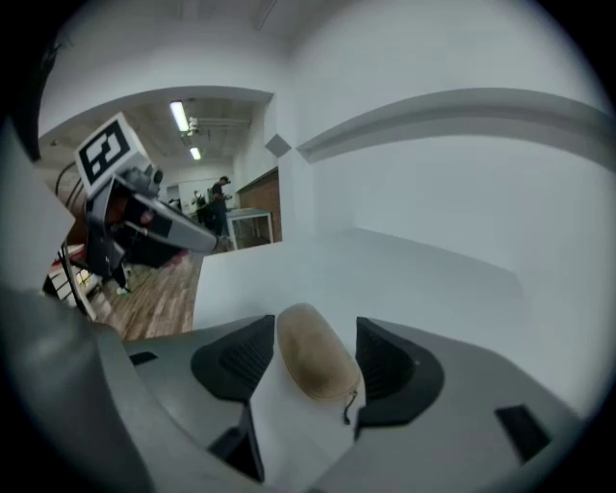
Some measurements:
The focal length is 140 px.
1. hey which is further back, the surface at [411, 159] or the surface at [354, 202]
The surface at [354, 202].
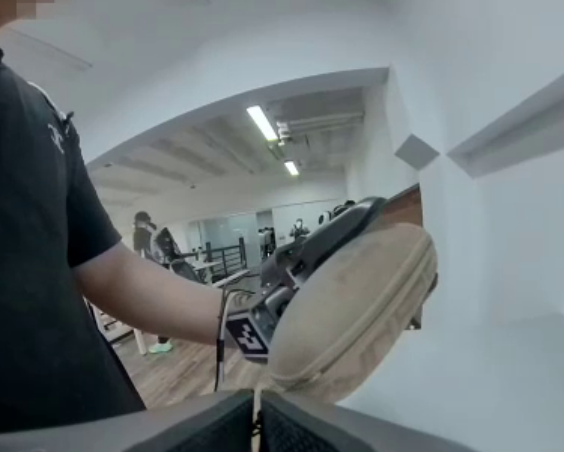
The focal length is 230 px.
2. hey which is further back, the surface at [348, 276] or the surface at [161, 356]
The surface at [161, 356].
